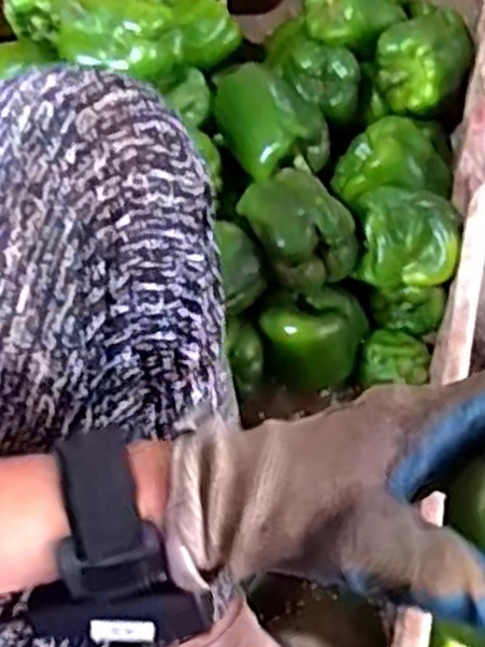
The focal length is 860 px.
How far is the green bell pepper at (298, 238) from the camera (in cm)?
74.3
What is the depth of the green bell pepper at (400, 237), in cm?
75.4
